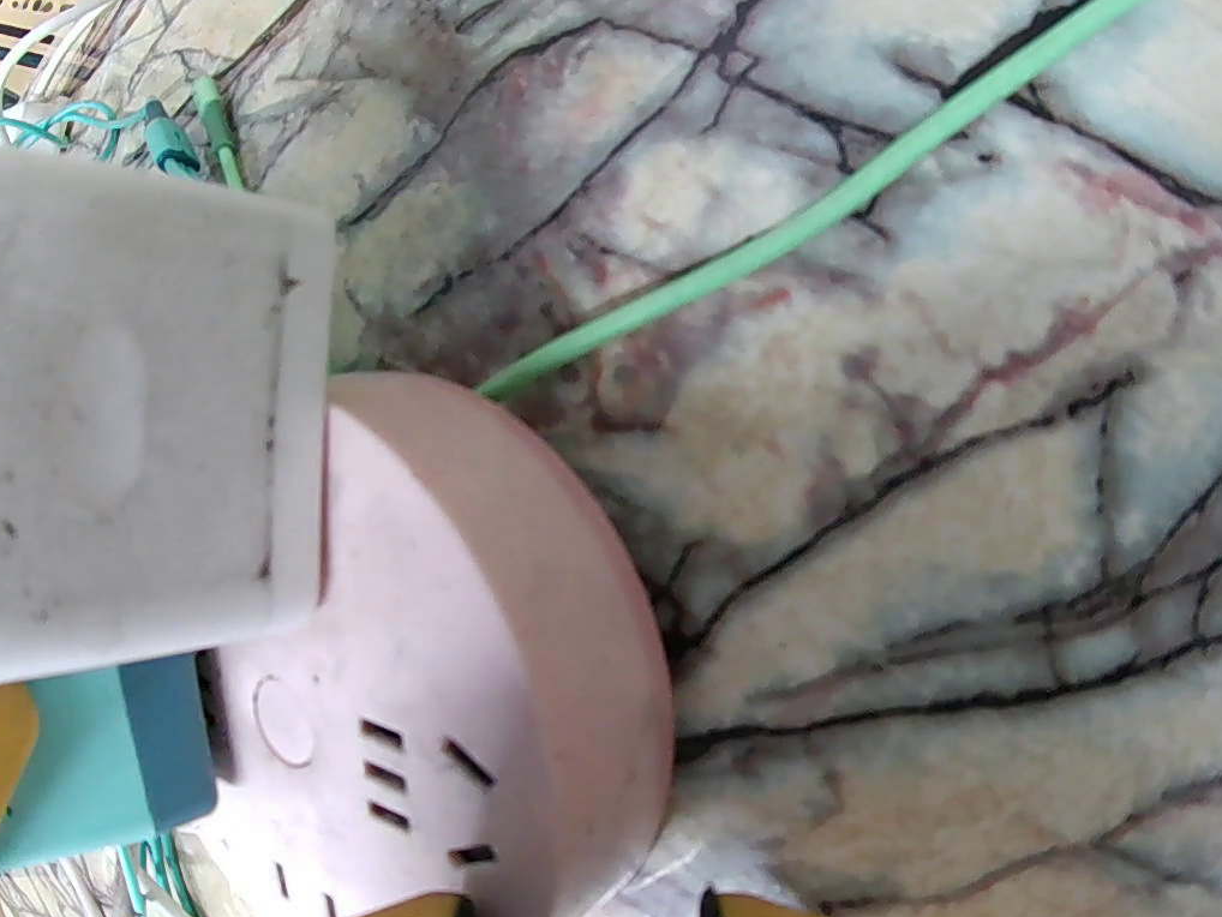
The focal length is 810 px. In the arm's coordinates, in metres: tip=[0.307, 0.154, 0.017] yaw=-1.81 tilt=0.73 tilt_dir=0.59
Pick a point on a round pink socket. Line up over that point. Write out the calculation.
Round pink socket: pixel (480, 613)
Going straight down, the gripper lands at: (615, 866)
Error right in the picture ≈ -0.008 m
Error up in the picture ≈ 0.034 m
Picture right, in the arm's axes = (cos(yaw), sin(yaw)) = (cos(-1.81), sin(-1.81)) = (-0.237, -0.972)
Picture up, in the arm's axes = (-sin(yaw), cos(yaw)) = (0.972, -0.237)
Move = error right * picture right + error up * picture up = -0.008 * (-0.237, -0.972) + 0.034 * (0.972, -0.237) = (0.035, 0.000) m
Target = tip + move = (0.307, 0.154) + (0.035, 0.000) = (0.342, 0.154) m
Distance to move = sqrt(0.035^2 + 0.000^2) = 0.035 m
Lined up to begin with (within 0.02 m)? 0.035 >= 0.02, so no
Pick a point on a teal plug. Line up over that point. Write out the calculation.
Teal plug: pixel (109, 769)
Going straight down, the gripper lands at: (615, 866)
Error right in the picture ≈ -0.061 m
Error up in the picture ≈ 0.006 m
Picture right, in the arm's axes = (cos(yaw), sin(yaw)) = (cos(-1.81), sin(-1.81)) = (-0.237, -0.972)
Picture up, in the arm's axes = (-sin(yaw), cos(yaw)) = (0.972, -0.237)
Move = error right * picture right + error up * picture up = -0.061 * (-0.237, -0.972) + 0.006 * (0.972, -0.237) = (0.020, 0.058) m
Target = tip + move = (0.307, 0.154) + (0.020, 0.058) = (0.327, 0.212) m
Distance to move = sqrt(0.020^2 + 0.058^2) = 0.061 m
Lined up to begin with (within 0.02 m)? 0.061 >= 0.02, so no
